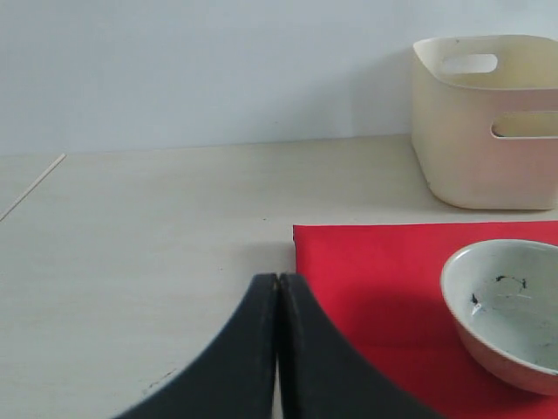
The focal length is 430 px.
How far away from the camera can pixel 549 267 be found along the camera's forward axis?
0.315m

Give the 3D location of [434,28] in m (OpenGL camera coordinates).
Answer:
(0.214, 0.220, -0.590)

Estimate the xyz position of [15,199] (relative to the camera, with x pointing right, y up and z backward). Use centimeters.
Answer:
(-35.2, -1.3, -58.3)

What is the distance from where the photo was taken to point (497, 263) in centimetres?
33.1

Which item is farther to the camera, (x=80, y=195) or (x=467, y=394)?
(x=80, y=195)

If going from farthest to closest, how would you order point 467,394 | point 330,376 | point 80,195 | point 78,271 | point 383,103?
1. point 383,103
2. point 80,195
3. point 78,271
4. point 467,394
5. point 330,376

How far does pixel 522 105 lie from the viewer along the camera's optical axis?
39.8 cm

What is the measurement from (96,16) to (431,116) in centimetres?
45.9

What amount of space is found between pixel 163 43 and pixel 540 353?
1.838 ft

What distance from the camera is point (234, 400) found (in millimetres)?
62

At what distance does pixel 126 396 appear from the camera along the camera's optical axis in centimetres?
31.3

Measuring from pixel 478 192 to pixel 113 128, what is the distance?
52.8 centimetres

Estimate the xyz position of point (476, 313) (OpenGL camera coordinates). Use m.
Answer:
(0.160, -0.099, -0.348)

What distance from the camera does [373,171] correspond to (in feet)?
1.886

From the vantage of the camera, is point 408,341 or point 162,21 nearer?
point 408,341

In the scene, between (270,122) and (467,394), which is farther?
(270,122)

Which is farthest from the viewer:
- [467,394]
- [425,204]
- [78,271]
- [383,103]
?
[383,103]

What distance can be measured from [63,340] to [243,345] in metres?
0.347

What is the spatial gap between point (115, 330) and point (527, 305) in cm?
33.4

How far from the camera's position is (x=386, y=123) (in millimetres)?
663

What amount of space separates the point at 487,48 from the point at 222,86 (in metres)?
0.377

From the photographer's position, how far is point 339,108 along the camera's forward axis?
2.138 feet

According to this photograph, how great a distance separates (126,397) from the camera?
0.312 m
